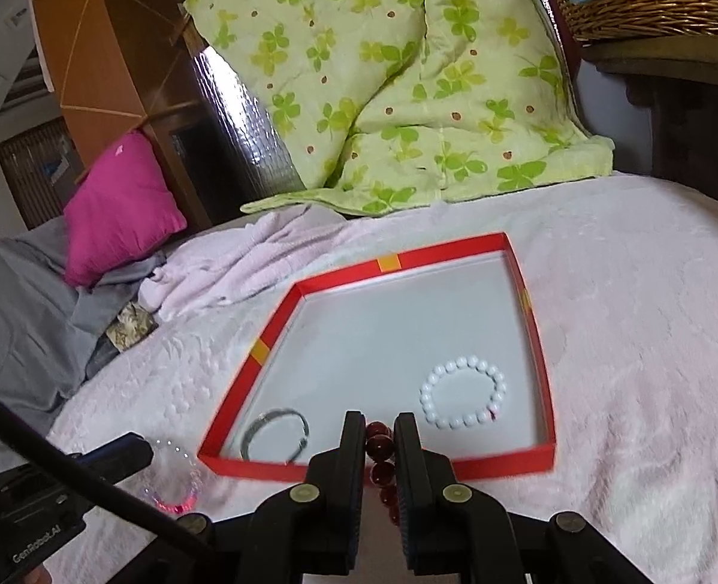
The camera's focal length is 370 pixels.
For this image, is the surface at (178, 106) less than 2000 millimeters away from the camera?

Yes.

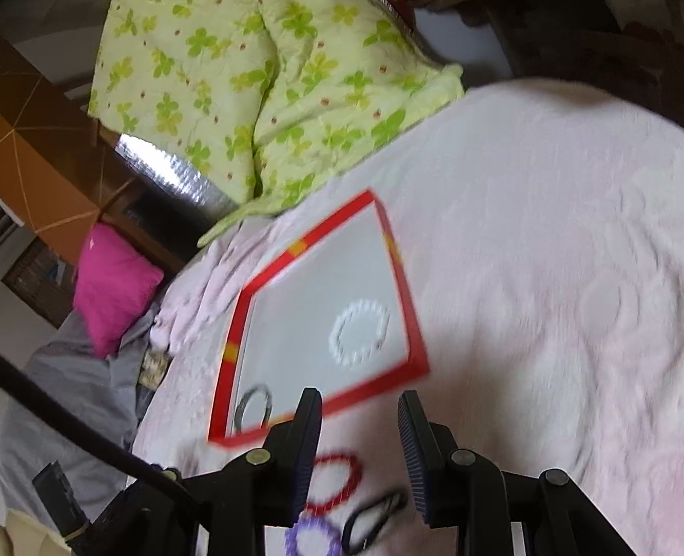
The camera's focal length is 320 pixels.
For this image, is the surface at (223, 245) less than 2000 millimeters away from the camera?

Yes.

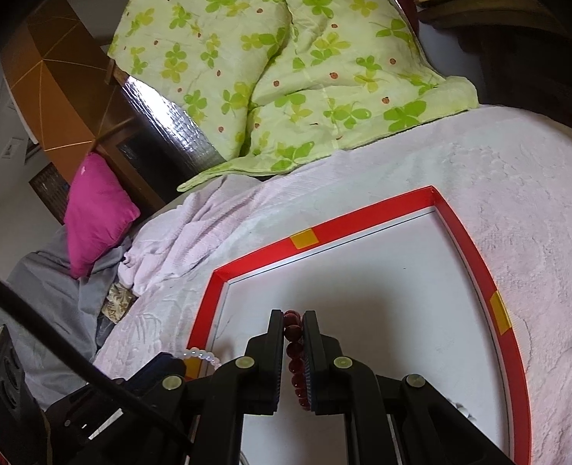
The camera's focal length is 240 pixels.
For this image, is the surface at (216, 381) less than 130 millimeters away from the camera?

Yes.

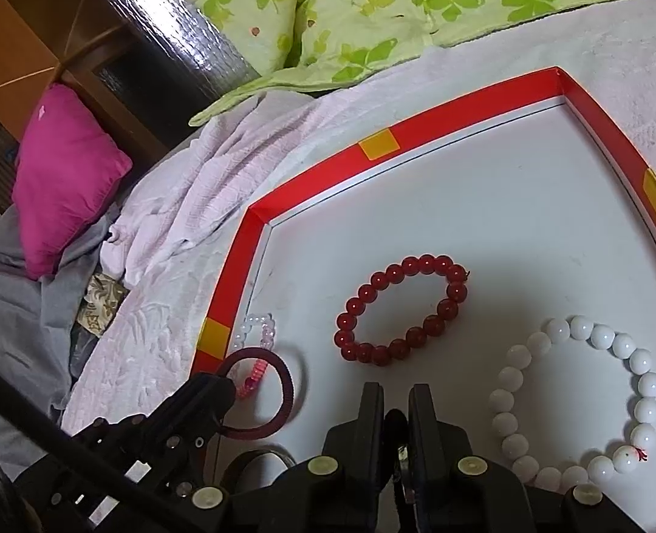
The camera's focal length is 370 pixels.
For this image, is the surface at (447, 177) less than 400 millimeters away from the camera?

Yes.

